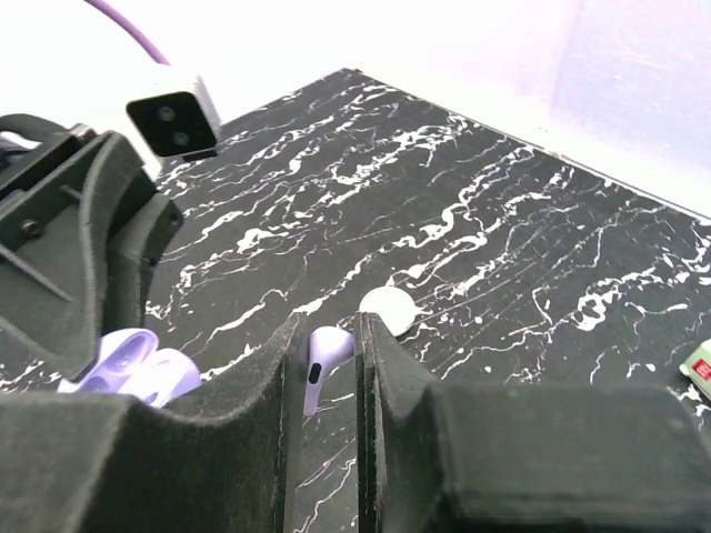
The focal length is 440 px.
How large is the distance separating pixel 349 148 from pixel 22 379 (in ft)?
1.459

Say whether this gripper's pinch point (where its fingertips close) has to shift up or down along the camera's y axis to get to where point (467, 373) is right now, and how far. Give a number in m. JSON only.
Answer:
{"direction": "down", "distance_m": 0.067}

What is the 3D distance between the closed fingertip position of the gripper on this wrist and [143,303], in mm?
123

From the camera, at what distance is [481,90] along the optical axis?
61.1cm

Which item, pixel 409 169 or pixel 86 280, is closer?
pixel 86 280

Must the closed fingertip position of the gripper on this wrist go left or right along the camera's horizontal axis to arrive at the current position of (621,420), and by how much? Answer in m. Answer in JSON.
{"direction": "right", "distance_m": 0.028}

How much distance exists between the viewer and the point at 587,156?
525mm

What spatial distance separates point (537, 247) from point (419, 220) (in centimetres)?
12.5

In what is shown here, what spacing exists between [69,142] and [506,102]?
1.755 ft

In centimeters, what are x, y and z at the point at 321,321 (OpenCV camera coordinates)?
(-3.2, 4.7, 40.5)

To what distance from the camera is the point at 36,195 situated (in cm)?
19.7

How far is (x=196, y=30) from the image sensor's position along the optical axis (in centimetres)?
61.0

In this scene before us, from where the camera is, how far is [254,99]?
0.709 m

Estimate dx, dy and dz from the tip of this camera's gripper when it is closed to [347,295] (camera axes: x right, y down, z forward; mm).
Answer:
(-1, 8, 273)

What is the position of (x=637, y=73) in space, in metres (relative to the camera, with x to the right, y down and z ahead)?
(0.289, -0.203, 0.445)

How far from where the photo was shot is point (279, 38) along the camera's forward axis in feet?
2.269

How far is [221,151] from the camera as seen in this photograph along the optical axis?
2.039ft

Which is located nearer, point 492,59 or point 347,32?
point 492,59

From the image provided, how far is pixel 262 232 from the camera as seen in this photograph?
19.52 inches

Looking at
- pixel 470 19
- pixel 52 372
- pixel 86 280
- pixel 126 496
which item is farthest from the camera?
pixel 470 19

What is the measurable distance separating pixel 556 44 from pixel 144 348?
532 millimetres

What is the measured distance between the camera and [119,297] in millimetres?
213

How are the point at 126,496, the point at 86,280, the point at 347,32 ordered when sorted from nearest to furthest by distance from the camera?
1. the point at 126,496
2. the point at 86,280
3. the point at 347,32

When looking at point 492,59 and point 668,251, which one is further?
point 492,59

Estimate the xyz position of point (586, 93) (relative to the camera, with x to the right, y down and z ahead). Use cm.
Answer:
(26.4, -20.3, 49.8)

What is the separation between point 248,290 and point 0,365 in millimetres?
241

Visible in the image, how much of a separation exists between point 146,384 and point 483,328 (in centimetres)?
28.4
